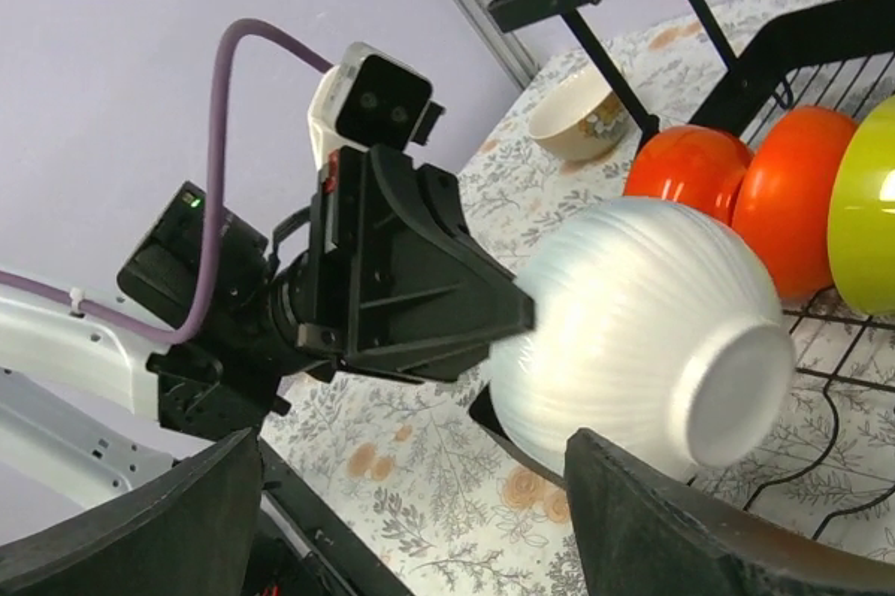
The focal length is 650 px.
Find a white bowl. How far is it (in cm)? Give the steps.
Location: (653, 362)
Opposite edges: (535, 330), (791, 348)
Size in the image = sqrt((791 - 535)^2 + (348 - 330)^2) = 257 px
Real size: about 8.5 cm
Depth = focal length * real size / size in the image = 650 * 8.5 / 257 = 21.5 cm
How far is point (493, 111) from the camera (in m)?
1.007
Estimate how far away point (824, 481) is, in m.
0.338
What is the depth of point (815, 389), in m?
0.372
